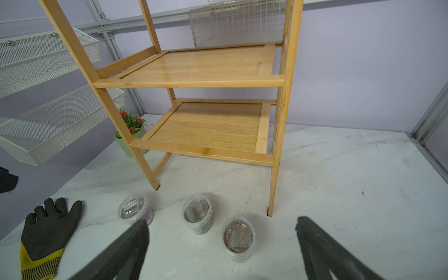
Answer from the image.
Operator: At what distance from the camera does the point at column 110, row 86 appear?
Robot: 27.8 centimetres
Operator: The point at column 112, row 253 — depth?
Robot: 6.8 centimetres
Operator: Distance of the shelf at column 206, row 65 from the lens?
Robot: 28.9 centimetres
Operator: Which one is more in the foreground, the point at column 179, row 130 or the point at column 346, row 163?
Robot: the point at column 179, row 130
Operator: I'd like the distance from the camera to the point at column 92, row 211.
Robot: 45.9 centimetres
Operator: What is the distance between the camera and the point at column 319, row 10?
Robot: 44.3 centimetres
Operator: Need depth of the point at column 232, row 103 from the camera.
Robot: 46.6 centimetres
